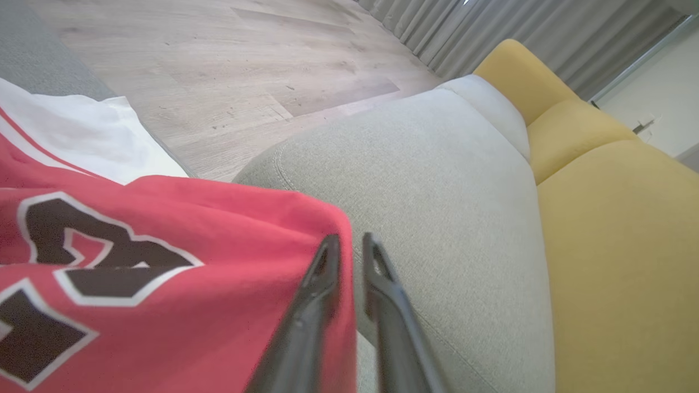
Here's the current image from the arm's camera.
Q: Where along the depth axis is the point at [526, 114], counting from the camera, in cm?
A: Roughly 208.5 cm.
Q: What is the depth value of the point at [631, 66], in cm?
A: 230.7 cm.
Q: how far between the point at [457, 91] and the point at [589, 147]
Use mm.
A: The distance is about 576 mm.
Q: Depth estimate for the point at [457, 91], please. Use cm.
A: That's 130.4 cm.
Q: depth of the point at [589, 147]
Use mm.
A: It's about 1088 mm away.
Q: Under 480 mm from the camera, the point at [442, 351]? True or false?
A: true
